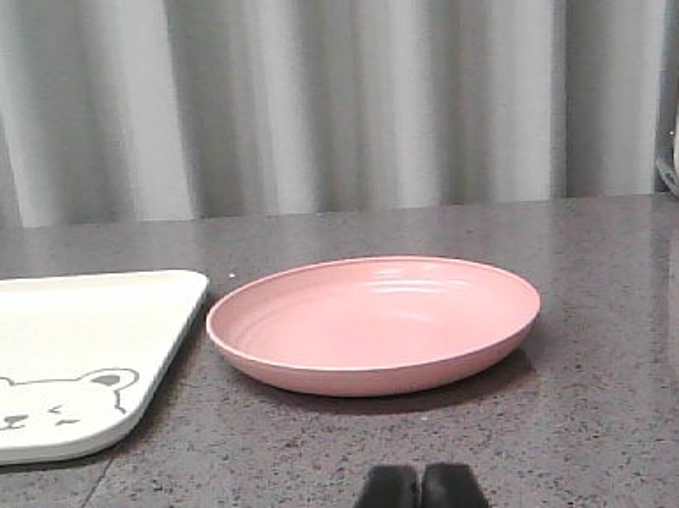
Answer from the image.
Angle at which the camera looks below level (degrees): 16
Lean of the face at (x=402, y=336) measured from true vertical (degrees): 89
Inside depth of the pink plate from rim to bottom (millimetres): 22
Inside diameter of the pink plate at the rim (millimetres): 184
